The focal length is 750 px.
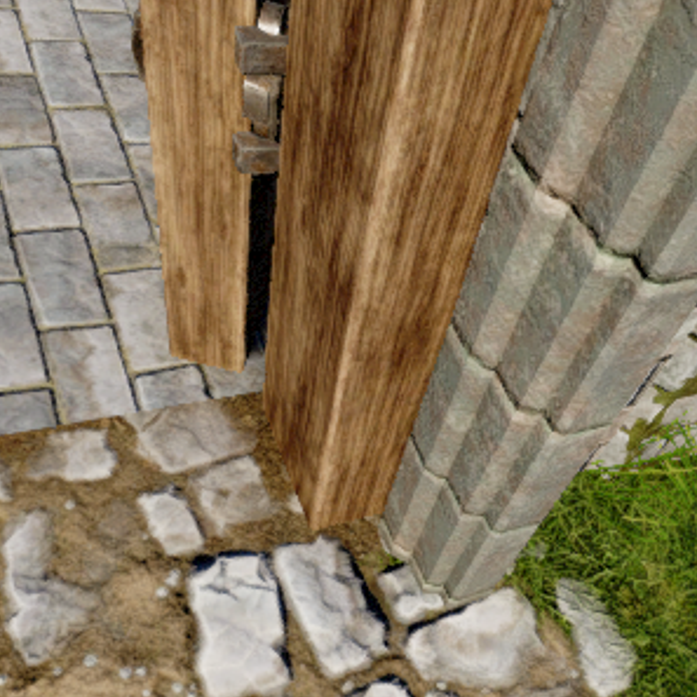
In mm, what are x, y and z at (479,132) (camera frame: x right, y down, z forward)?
(198, -299, 1145)

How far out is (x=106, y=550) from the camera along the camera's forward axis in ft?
5.99

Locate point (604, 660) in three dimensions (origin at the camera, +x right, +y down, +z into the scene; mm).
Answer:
(659, 802, 1756)

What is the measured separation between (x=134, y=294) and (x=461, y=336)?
1277 mm

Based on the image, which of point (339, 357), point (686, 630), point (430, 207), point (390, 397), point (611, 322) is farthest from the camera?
point (686, 630)

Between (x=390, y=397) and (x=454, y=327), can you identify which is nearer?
(x=454, y=327)

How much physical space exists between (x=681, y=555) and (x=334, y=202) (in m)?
1.42

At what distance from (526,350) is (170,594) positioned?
106 centimetres

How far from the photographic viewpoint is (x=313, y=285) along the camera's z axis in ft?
5.04

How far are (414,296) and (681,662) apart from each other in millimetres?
1244

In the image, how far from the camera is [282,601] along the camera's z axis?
1.79m

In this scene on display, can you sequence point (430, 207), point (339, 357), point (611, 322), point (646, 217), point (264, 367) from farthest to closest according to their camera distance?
point (264, 367), point (339, 357), point (430, 207), point (611, 322), point (646, 217)

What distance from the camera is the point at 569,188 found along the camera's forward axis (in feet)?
3.46

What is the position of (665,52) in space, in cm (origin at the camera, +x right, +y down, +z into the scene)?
(36, -32, 88)

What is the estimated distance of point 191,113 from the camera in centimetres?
163

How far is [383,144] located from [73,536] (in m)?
1.23

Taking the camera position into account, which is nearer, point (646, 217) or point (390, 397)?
point (646, 217)

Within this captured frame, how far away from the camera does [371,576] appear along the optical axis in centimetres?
186

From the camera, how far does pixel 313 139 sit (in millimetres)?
1395

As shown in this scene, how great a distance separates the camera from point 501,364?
131 centimetres

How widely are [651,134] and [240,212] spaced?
1041 mm

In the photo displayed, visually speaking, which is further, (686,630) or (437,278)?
(686,630)

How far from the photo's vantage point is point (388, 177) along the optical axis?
45.4 inches
